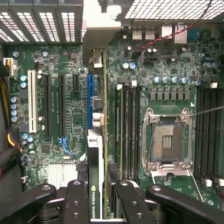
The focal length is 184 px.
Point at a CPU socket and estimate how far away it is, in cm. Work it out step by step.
Pixel: (166, 145)
Edges: (167, 114), (167, 169)
Apparent span = 169 - 114 = 55 px
True span ≈ 8.2 cm
Depth = focal length * true span / apparent span = 184 * 8.2 / 55 = 27.4 cm
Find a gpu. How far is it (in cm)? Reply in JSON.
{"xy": [95, 159], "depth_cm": 13.3}
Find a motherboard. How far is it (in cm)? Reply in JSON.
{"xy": [63, 107], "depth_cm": 25.9}
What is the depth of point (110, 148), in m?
0.272
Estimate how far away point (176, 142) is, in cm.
27.4
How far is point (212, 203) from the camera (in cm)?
28.5
